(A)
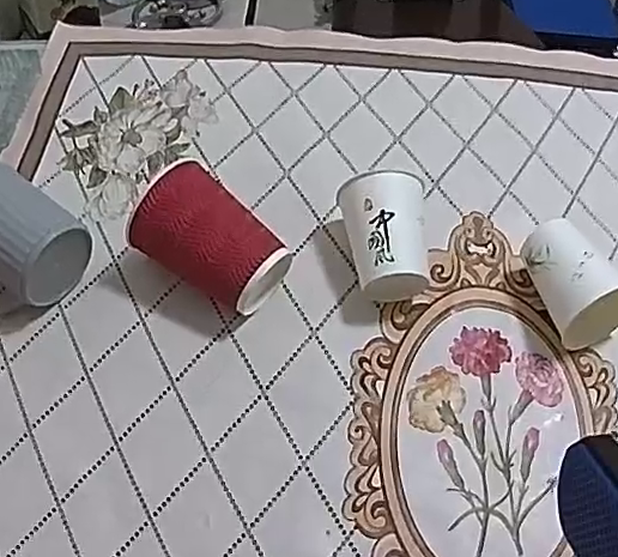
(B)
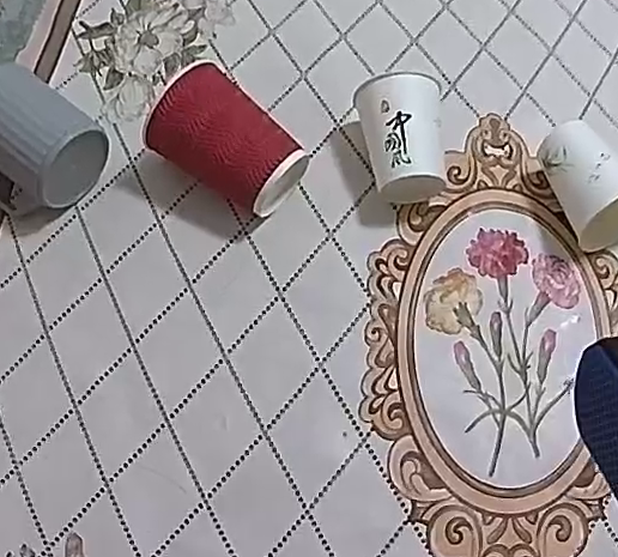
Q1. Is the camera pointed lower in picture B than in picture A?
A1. Yes

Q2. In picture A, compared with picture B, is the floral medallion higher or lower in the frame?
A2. Lower

